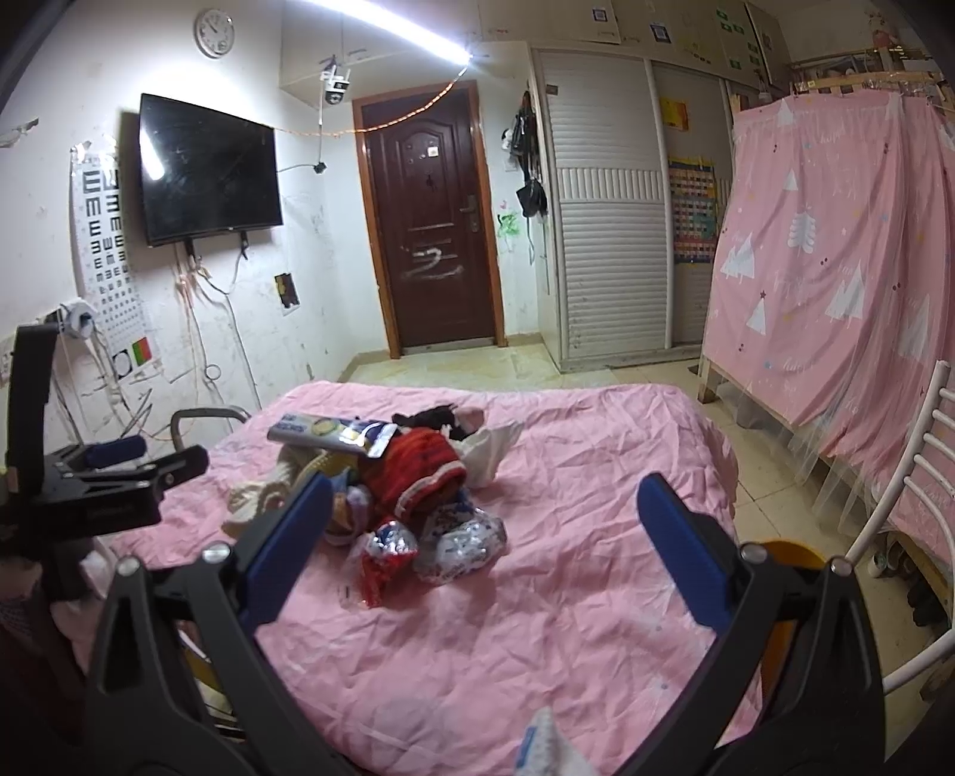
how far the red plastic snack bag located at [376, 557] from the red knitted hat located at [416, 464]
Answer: It comes to 0.077 meters.
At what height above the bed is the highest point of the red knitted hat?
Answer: It reaches 0.052 meters.
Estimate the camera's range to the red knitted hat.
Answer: Roughly 0.262 meters from the viewpoint.
